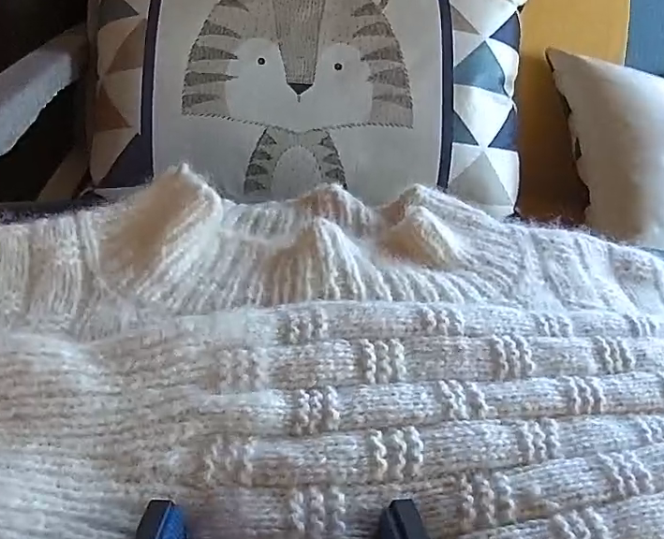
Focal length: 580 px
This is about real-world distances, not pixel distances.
- direct distance pixel 575,318–pixel 36,535: 6.5 inches
- direct distance pixel 297,350–pixel 251,73: 20.2 inches
- direct distance pixel 453,523–pixel 654,49: 35.3 inches
